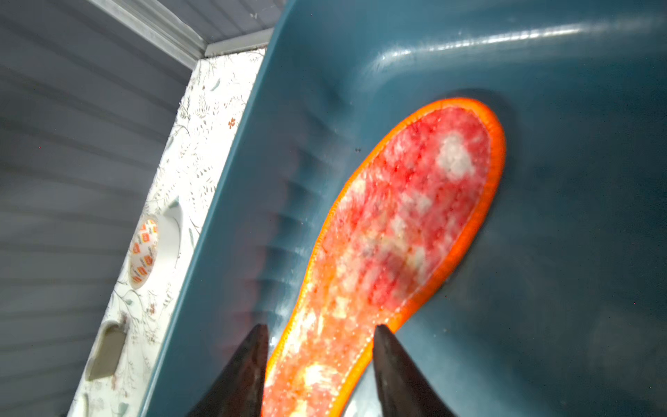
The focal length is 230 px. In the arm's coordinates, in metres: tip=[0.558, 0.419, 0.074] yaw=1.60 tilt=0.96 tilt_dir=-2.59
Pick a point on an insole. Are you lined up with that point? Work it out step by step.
Insole: at (406, 216)
Going straight down, the gripper lands at: (362, 328)
Gap right in the image ≈ 0.029 m
Gap up in the image ≈ 0.050 m
Image right, in the arm's axes = (cos(yaw), sin(yaw)) = (cos(1.60), sin(1.60)) = (-0.029, 1.000)
Image up, in the arm's axes = (-sin(yaw), cos(yaw)) = (-1.000, -0.029)
Move = gap right · image right + gap up · image up = 0.029 · (-0.029, 1.000) + 0.050 · (-1.000, -0.029) = (-0.051, 0.028) m
Target = tip + move = (0.558, 0.419) + (-0.051, 0.028) = (0.507, 0.447) m
Length of the move = √((-0.051)² + 0.028²) = 0.058 m
Lined up (within 0.02 m)? 0.058 ≥ 0.02, so no
